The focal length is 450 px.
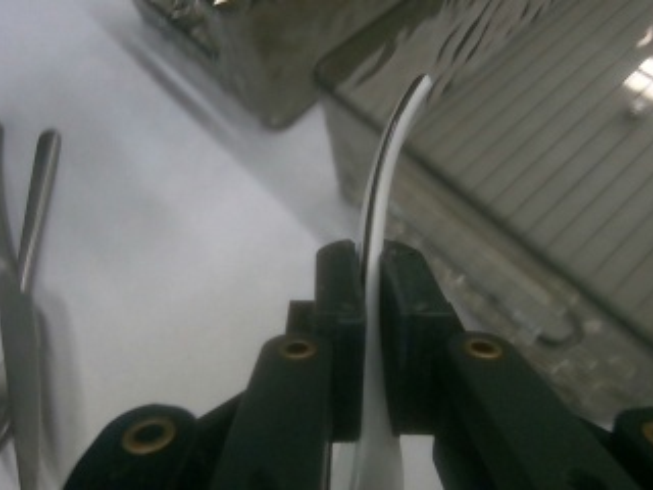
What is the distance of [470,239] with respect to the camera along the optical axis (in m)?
0.14

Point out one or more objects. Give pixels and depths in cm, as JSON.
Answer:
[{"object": "white plastic spoon", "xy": [382, 205], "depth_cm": 9.7}]

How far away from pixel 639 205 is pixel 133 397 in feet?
0.77

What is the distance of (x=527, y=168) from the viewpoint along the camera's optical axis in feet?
0.69

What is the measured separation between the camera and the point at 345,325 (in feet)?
0.24

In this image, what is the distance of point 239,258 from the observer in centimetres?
21.0

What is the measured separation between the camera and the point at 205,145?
240 millimetres

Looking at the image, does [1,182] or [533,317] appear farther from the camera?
[1,182]

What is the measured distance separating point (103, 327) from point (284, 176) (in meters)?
0.11

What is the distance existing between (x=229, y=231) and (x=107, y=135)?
102 millimetres

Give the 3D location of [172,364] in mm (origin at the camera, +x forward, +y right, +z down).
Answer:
(192, -67, 52)

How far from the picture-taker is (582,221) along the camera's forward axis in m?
0.20

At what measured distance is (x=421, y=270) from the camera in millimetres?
88

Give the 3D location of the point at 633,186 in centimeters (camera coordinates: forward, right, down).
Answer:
(19.9, 13.8, -2.6)

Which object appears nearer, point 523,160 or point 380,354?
point 380,354

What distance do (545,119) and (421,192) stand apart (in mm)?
118

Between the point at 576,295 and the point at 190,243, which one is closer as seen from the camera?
the point at 576,295

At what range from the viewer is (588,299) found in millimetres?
108
